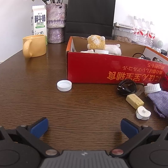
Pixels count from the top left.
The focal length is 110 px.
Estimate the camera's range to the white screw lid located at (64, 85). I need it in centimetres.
Roughly 22.5 centimeters
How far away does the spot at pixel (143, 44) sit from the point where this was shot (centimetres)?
Roughly 56.0 centimeters
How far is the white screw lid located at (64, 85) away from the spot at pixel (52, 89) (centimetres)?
Roughly 2.8 centimeters
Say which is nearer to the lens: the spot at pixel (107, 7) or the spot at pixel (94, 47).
The spot at pixel (94, 47)
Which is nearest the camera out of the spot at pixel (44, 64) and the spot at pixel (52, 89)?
The spot at pixel (52, 89)
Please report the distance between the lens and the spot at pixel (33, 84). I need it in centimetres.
Roughly 23.9 centimeters
